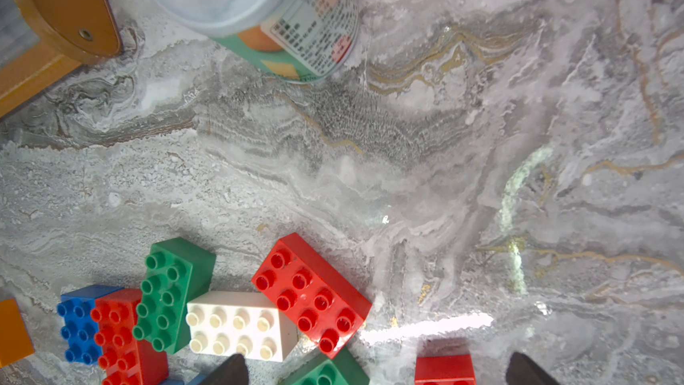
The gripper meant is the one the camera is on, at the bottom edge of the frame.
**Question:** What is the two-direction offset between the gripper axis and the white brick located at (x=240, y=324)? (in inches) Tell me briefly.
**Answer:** Go 3.2 in left and 1.5 in down.

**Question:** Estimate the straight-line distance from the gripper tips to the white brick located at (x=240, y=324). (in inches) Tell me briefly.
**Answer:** Something like 4.1 in.

